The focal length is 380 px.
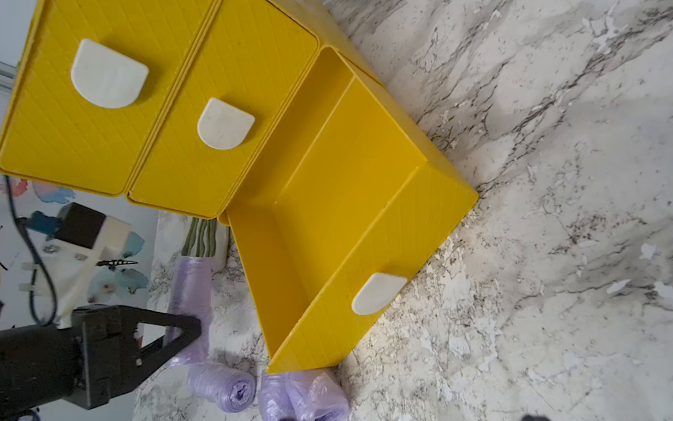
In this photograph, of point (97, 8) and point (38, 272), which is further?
point (38, 272)

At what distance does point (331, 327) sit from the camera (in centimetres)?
27.7

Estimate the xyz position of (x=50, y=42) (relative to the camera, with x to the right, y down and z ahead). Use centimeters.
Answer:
(-16.1, -8.9, 25.5)

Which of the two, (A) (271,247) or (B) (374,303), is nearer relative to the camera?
(B) (374,303)

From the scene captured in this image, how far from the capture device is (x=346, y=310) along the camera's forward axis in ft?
0.888

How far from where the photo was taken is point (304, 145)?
40.8 cm

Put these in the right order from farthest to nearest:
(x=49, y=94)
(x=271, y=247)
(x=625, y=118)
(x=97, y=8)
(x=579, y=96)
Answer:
(x=271, y=247), (x=49, y=94), (x=97, y=8), (x=579, y=96), (x=625, y=118)

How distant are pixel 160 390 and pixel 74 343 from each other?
1.058 feet

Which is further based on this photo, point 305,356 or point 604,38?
point 305,356

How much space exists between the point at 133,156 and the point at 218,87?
0.263ft

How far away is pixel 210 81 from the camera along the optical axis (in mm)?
295

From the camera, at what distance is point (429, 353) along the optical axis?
25.4cm

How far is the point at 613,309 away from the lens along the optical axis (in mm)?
174

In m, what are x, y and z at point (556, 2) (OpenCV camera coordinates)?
(0.148, -0.130, 0.239)

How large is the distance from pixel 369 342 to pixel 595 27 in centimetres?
25.7

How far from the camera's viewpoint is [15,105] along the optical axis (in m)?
0.272

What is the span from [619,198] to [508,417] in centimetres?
13.2

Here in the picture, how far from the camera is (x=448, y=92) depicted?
295mm

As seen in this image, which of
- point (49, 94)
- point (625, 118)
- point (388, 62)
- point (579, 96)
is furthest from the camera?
point (388, 62)

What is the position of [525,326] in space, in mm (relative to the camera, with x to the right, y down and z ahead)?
(112, 64, 207)

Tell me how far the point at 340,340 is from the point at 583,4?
0.274 m

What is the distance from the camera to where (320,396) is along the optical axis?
0.925 feet

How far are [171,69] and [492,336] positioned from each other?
0.267m
